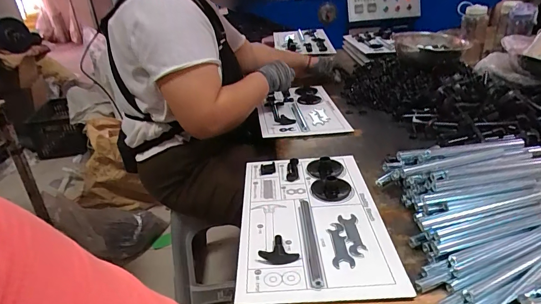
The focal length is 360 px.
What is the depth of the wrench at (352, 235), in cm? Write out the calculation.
Edges: (341, 215), (356, 257)
Real size across the line of sight ≈ 6.8 cm
Apparent size = √((356 − 341)² + (257 − 215)²) = 45 px
Depth = focal length × real size ÷ apparent size = 360 × 6.8 ÷ 45 = 54.4 cm
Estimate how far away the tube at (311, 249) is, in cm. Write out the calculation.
Edges: (303, 199), (318, 289)
Real size across the line of sight ≈ 13.5 cm
Apparent size = √((318 − 303)² + (289 − 199)²) = 91 px
Depth = focal length × real size ÷ apparent size = 360 × 13.5 ÷ 91 = 53.4 cm
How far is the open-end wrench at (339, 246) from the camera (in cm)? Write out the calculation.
Edges: (330, 224), (339, 268)
Real size across the line of sight ≈ 6.6 cm
Apparent size = √((339 − 330)² + (268 − 224)²) = 45 px
Depth = focal length × real size ÷ apparent size = 360 × 6.6 ÷ 45 = 52.8 cm
